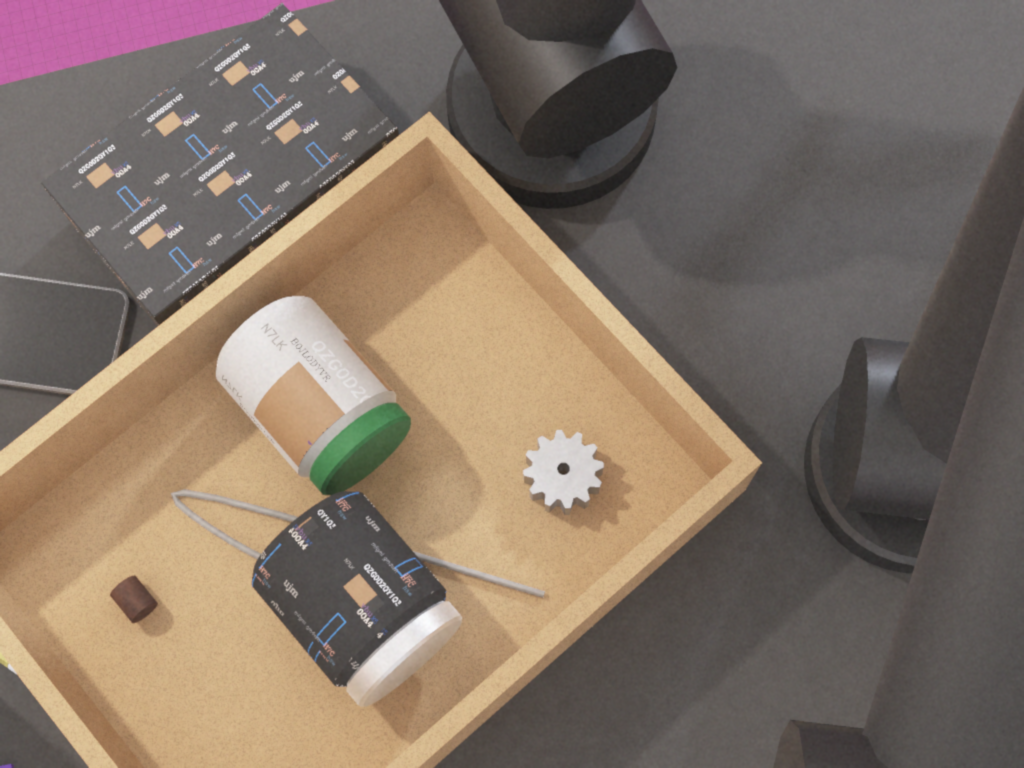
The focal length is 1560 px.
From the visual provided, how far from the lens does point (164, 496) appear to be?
98.3 cm

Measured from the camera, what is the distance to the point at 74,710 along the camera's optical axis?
0.878 m

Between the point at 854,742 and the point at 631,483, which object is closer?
the point at 854,742

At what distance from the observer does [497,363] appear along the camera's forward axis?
1.004 metres

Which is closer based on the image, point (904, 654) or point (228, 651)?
point (904, 654)

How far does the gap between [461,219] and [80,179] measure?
0.800 ft

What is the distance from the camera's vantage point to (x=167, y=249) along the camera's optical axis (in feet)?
3.157

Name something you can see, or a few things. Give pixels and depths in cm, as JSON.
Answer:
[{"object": "cylinder", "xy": [133, 599], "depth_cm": 94.5}]

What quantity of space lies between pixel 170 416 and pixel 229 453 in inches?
1.81

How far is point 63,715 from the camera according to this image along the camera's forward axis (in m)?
0.875

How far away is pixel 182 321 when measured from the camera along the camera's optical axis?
0.939m

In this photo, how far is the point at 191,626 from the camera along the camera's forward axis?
3.148ft

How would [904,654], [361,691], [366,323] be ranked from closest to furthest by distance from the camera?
[904,654] → [361,691] → [366,323]

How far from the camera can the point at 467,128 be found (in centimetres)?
101.6

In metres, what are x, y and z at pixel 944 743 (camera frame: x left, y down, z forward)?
(-0.146, 0.122, 0.528)

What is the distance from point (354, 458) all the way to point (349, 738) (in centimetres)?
17.0

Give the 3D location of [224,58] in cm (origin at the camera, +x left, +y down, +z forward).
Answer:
(18.4, -20.8, 99.8)

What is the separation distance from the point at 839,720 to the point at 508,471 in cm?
25.2
